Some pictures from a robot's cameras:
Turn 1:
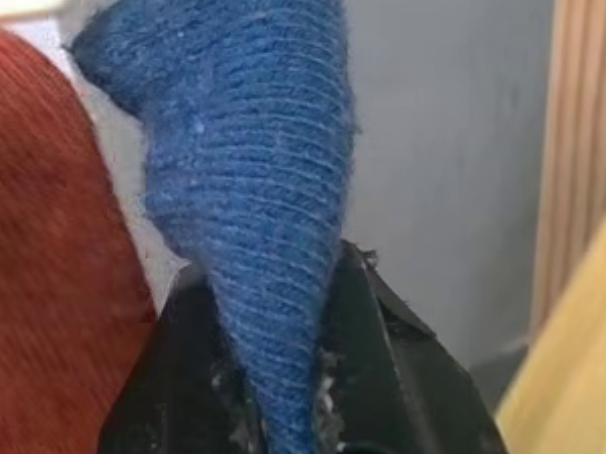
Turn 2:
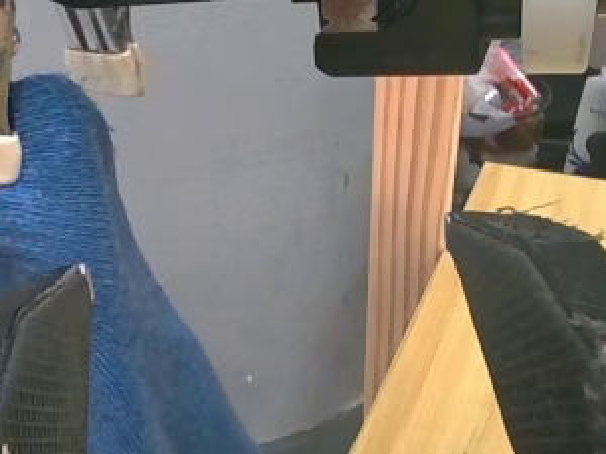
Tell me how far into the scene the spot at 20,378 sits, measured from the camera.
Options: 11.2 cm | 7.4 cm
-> 7.4 cm
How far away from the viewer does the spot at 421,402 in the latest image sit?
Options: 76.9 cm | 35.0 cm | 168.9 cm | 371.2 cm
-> 35.0 cm
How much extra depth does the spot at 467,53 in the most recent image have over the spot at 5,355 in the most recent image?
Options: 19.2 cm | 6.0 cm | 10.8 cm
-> 6.0 cm
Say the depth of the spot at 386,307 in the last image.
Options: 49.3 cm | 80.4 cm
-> 49.3 cm
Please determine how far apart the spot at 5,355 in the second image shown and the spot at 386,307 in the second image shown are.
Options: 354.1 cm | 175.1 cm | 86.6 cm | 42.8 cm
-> 42.8 cm
